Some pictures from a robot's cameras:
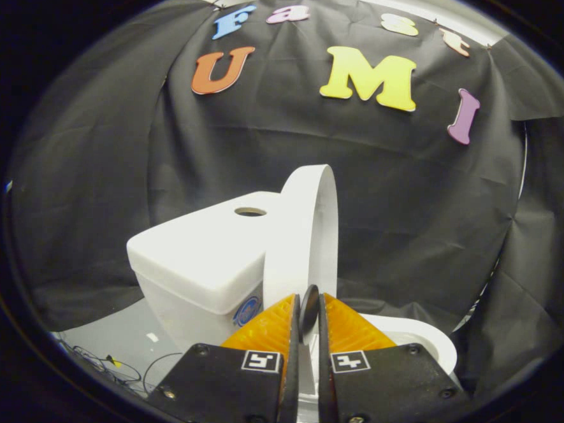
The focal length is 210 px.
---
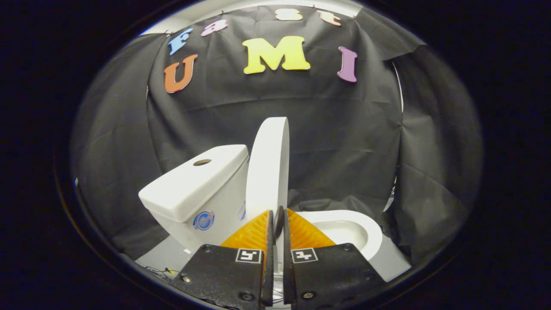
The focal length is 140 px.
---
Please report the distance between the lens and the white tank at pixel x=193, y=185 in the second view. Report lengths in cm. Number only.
19.1
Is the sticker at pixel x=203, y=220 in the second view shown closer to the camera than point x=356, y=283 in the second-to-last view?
Yes
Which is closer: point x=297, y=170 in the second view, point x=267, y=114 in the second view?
point x=267, y=114 in the second view
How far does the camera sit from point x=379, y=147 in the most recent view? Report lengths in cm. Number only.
82.3
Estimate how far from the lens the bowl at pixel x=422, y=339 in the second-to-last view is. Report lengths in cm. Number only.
34.9
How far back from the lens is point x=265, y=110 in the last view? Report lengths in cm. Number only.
80.6
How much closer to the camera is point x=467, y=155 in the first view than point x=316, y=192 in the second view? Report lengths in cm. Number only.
44.9
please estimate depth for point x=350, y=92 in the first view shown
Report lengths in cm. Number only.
67.7
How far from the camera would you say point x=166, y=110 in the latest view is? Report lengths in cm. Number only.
73.9
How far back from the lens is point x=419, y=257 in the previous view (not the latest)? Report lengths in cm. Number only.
82.6
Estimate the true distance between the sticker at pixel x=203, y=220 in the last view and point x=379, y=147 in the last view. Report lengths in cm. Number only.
109.7
